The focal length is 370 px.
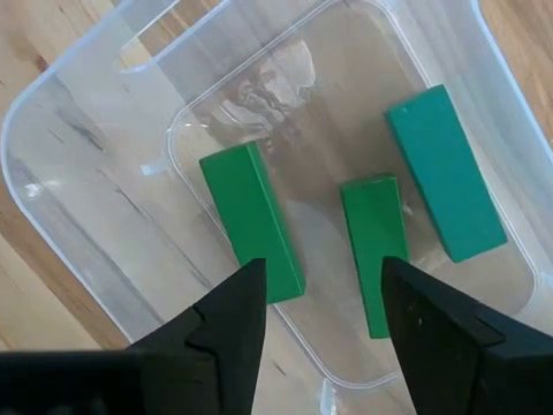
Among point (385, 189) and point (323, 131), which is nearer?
point (385, 189)

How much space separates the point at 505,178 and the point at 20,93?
0.799 ft

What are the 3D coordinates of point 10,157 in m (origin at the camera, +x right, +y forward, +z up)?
(-0.144, 0.209, 0.027)

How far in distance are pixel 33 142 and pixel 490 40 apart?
0.229 metres

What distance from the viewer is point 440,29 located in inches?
6.12

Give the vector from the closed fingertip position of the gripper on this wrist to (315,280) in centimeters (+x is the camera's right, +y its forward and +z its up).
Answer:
(0.5, 8.6, -1.9)

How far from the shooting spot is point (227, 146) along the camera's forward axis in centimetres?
18.4

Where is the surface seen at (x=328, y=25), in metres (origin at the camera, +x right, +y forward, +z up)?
(0.023, 0.162, 0.079)

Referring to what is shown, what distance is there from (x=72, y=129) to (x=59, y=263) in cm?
8.0

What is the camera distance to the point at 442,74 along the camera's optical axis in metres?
0.159

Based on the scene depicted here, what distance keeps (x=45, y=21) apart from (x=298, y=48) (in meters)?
0.126

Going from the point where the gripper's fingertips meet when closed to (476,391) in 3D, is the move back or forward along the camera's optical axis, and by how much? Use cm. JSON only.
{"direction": "back", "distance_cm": 4.9}

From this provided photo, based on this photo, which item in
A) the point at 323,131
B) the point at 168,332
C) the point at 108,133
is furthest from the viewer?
the point at 108,133

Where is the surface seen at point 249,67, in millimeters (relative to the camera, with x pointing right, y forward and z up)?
(-12, 172, 64)

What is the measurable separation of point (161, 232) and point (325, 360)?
11.7 cm

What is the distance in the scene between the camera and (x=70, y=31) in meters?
0.186

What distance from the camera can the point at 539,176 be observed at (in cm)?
16.3

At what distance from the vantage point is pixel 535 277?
17.5cm

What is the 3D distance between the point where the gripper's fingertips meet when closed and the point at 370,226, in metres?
0.054

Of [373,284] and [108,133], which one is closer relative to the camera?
[373,284]

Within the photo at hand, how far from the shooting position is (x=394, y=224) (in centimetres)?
15.4

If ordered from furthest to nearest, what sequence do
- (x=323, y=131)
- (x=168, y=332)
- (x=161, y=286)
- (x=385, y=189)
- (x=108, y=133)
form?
(x=161, y=286) → (x=108, y=133) → (x=323, y=131) → (x=385, y=189) → (x=168, y=332)

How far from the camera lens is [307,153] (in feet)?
0.581

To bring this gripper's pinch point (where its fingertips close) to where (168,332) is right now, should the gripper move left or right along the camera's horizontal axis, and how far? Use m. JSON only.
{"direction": "left", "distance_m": 0.034}

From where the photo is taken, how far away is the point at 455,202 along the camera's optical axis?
15.3 cm

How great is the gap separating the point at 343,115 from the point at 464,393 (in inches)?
5.16

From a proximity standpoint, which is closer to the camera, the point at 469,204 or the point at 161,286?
the point at 469,204
